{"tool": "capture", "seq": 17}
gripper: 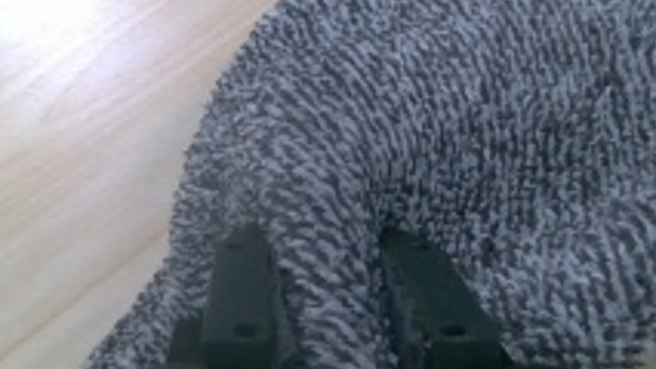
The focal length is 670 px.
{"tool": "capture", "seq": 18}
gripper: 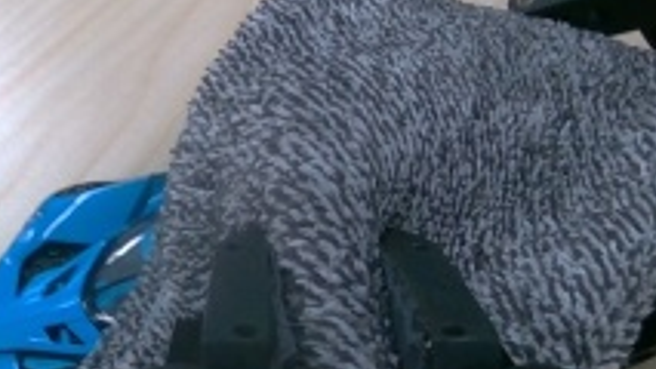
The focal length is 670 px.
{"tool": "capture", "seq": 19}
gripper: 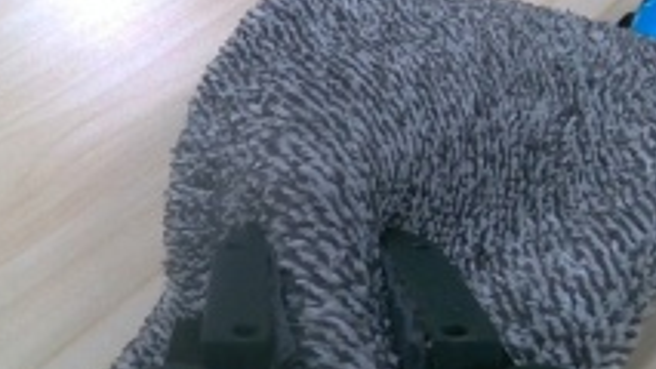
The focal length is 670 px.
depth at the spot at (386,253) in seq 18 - 9 cm
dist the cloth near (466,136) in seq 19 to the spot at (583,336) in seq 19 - 4 cm
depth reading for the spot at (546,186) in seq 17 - 11 cm
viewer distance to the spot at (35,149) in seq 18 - 21 cm
